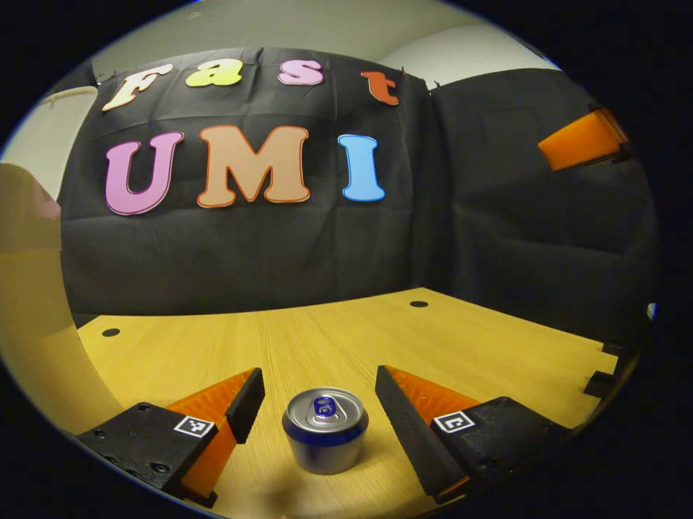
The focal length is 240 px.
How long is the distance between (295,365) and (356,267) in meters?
0.449

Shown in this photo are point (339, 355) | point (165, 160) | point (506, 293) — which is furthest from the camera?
point (506, 293)

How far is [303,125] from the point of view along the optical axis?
1.956 ft

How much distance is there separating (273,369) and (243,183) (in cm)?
52.9

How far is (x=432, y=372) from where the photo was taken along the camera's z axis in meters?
0.288

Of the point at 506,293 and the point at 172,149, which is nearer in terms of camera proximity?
the point at 172,149

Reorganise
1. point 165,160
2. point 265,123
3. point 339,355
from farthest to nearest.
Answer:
point 265,123 → point 165,160 → point 339,355

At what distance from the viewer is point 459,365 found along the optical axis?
294 millimetres

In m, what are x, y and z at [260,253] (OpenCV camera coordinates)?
(-0.239, -0.020, 0.601)

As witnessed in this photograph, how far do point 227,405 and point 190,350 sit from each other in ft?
1.123

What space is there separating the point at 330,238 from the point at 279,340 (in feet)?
1.256

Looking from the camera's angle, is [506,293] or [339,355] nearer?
[339,355]

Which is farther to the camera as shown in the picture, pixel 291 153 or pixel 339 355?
pixel 291 153

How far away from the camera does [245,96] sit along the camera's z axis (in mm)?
511

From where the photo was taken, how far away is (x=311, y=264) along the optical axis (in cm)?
66.8

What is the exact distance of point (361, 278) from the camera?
73.3 centimetres

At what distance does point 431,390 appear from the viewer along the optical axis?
10.2 centimetres

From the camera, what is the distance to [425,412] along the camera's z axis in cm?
8.1

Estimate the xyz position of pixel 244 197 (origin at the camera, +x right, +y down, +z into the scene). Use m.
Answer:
(-0.275, -0.194, 0.558)

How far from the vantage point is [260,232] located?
0.592 metres

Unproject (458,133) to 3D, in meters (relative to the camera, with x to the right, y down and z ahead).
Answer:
(0.514, -0.621, 0.780)

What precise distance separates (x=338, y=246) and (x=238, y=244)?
0.965ft

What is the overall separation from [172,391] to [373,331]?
38.7 cm
